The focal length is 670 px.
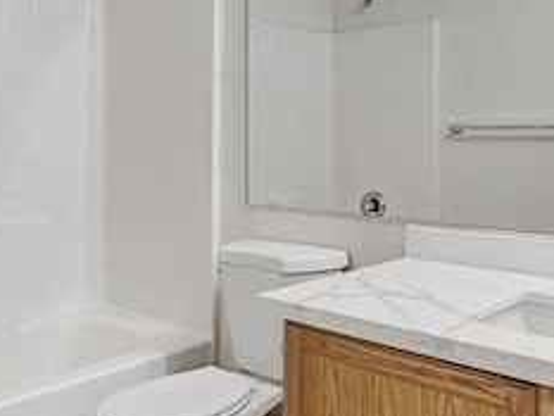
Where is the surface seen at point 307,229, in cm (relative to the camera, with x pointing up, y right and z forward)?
(-6, 11, 226)

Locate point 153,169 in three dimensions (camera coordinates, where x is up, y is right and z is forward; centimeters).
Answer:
(17, -49, 282)

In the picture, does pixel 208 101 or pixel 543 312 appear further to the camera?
pixel 208 101

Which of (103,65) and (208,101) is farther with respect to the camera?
(103,65)

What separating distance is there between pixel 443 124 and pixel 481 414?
95 centimetres

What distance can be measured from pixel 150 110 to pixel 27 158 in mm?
534

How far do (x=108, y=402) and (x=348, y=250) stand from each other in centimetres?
81

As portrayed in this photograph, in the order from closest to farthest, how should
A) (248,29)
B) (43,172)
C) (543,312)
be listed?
(543,312) → (248,29) → (43,172)

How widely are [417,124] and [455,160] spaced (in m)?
0.18

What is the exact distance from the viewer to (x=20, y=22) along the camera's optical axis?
281 cm

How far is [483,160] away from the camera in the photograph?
176cm

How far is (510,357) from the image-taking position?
3.51 feet

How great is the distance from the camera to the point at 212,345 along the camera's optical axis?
261 cm

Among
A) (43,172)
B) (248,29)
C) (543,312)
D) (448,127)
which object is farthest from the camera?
(43,172)

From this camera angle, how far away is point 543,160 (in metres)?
1.63

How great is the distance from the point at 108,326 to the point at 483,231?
175 centimetres

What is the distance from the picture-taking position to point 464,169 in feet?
5.92

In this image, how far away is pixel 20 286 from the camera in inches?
113

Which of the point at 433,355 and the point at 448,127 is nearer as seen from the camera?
the point at 433,355

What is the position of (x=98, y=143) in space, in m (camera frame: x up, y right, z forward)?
(0.30, -0.77, 3.08)

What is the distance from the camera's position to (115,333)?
2863mm

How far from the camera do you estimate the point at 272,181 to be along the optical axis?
7.83 feet

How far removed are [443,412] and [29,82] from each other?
2.30 metres
